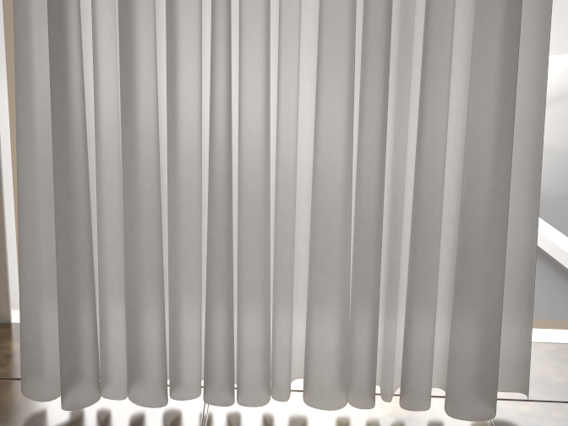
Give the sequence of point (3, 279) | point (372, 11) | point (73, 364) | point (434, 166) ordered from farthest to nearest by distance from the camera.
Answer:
point (3, 279)
point (73, 364)
point (434, 166)
point (372, 11)

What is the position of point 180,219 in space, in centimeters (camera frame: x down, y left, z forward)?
(1, 12, 82)

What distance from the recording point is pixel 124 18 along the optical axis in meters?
0.73

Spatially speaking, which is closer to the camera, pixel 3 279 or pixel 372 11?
pixel 372 11

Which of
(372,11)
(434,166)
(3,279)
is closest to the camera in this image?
(372,11)

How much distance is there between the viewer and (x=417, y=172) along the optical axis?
816 mm

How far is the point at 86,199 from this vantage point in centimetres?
81

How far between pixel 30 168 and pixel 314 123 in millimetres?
321

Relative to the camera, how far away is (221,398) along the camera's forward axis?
2.92 ft

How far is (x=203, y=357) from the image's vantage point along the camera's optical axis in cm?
93

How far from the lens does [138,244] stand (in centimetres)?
82

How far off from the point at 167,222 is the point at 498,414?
459 mm

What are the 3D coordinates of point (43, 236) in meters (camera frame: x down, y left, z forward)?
(0.03, 0.27, 0.82)

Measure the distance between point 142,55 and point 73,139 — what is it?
0.12 meters

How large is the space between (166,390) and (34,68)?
1.33 feet

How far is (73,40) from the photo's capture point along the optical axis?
2.43ft

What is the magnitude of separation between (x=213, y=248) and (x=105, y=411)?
253 mm

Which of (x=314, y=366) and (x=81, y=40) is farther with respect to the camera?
(x=314, y=366)

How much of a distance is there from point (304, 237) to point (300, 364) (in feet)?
0.55

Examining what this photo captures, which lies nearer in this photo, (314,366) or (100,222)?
(100,222)

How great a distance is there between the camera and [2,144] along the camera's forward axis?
3.27 ft

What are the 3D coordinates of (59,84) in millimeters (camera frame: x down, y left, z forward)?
(-134, 239, 753)

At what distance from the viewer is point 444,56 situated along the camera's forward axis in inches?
30.1
